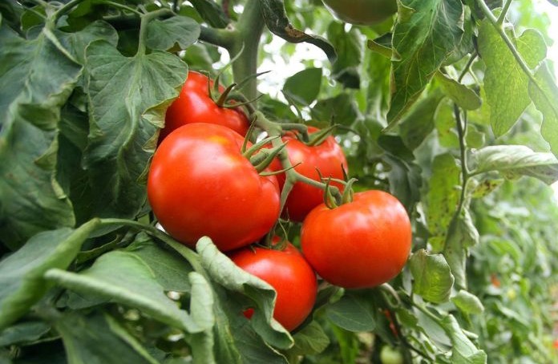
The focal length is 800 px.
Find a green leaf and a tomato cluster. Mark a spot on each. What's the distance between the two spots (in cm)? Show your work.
Green leaf: at (125, 121), depth ≈ 47.4 cm
Tomato cluster: at (251, 204), depth ≈ 48.0 cm
Gap in the image plane ≈ 8.9 cm
Depth gap = 48.0 - 47.4 = 0.6 cm
Distance = √(gap in the image plane² + depth gap²) = √(8.9² + 0.6²) = 8.9 cm
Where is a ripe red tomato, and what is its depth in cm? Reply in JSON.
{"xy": [210, 188], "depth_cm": 47.1}
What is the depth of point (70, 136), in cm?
46.2
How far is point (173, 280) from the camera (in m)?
0.44
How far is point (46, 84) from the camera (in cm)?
44.5
